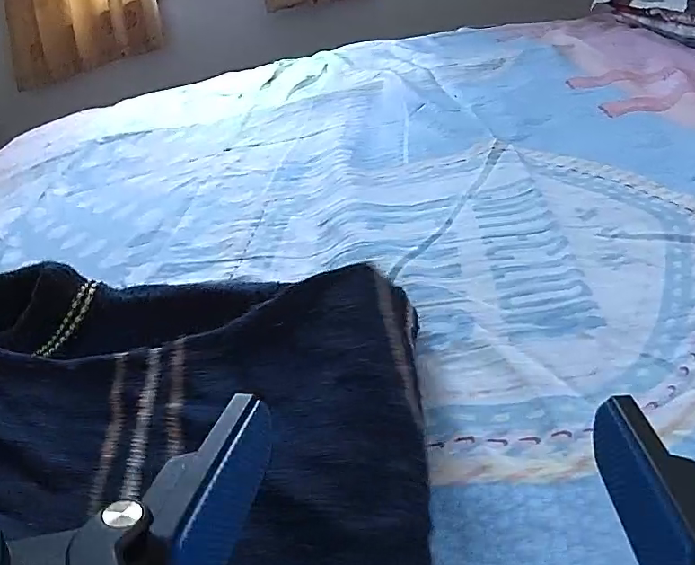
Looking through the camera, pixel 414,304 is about 0.28 m away.
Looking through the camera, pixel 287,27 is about 1.91 m away.
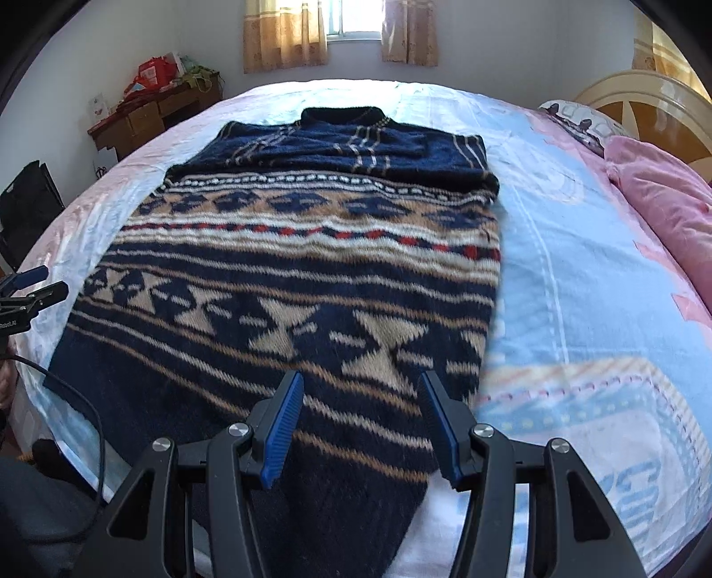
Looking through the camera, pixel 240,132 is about 0.39 m away.
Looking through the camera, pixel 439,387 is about 0.10 m away.
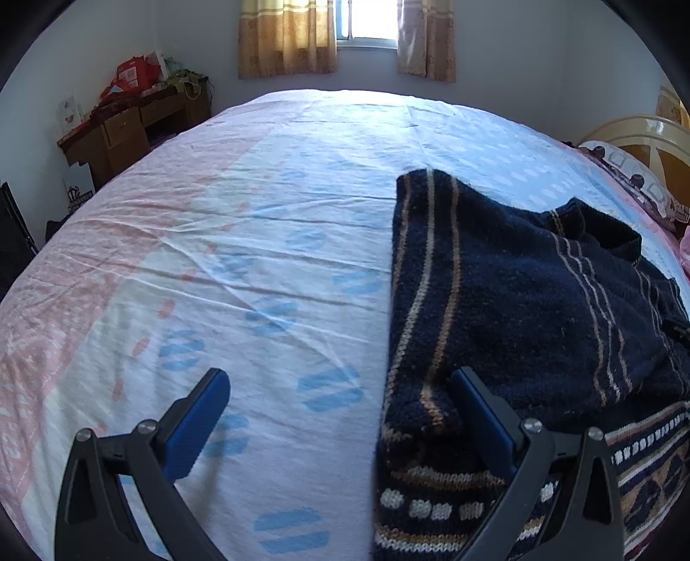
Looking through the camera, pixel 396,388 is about 0.10 m away.
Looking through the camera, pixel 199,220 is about 0.21 m away.
